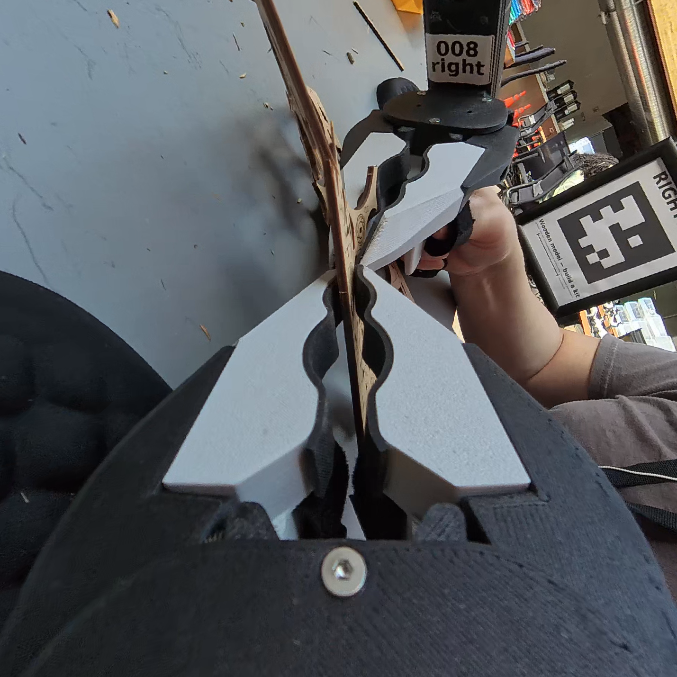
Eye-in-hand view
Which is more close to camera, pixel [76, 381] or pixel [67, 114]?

pixel [76, 381]

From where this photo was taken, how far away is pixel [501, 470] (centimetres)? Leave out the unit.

6.7

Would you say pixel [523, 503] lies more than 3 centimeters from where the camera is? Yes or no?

yes

